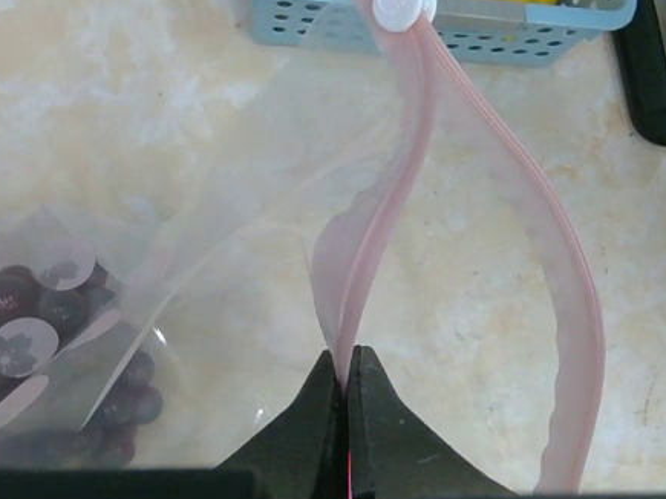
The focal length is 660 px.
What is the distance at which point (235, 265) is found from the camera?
14.94 inches

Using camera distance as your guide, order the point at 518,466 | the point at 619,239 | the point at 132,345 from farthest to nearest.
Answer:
the point at 619,239 > the point at 518,466 > the point at 132,345

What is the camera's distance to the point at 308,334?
380mm

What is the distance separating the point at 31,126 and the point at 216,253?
0.123 metres

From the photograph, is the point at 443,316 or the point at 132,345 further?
the point at 443,316

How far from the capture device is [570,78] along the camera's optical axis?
437 millimetres

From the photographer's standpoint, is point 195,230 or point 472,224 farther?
point 472,224

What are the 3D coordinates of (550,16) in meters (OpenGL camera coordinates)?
(0.112, 0.120, -0.342)

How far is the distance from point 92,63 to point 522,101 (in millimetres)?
264

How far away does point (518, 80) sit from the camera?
43.0cm

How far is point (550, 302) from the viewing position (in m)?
0.410

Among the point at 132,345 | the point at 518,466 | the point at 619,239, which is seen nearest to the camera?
the point at 132,345

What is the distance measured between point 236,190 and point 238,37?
0.094 metres

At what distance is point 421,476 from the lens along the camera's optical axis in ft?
0.257

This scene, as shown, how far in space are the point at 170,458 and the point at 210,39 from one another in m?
0.242

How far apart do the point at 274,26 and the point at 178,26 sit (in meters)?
0.062

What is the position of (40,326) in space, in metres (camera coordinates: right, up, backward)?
(-0.151, -0.040, -0.342)

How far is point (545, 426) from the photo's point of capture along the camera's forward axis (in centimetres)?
39.5

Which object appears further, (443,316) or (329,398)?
(443,316)

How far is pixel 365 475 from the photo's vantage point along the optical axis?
0.079 meters

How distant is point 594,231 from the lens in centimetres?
42.3

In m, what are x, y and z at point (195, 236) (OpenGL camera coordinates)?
(-0.078, 0.007, -0.378)

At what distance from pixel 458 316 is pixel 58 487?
37.6 cm
